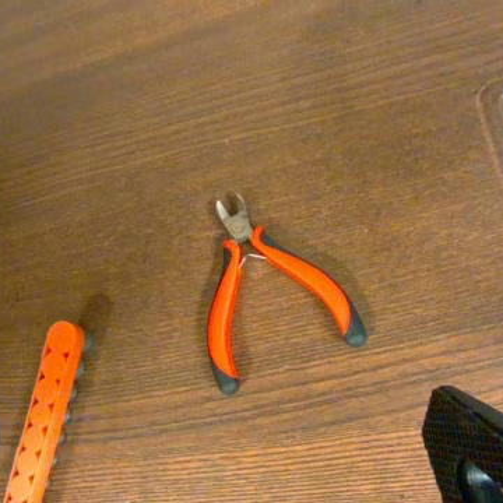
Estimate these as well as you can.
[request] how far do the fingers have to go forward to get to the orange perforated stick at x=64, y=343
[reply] about 13.7 cm
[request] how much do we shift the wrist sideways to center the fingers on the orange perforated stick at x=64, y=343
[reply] 8.4 cm to the left
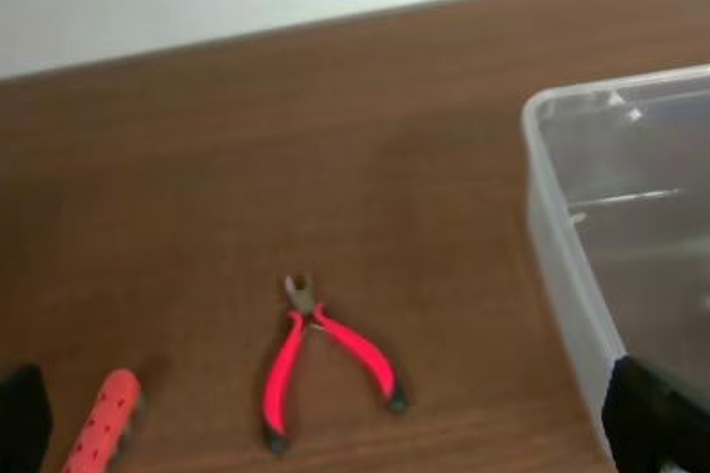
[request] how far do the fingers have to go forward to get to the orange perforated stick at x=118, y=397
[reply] about 17.7 cm
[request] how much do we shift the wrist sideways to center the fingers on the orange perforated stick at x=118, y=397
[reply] 12.2 cm to the left
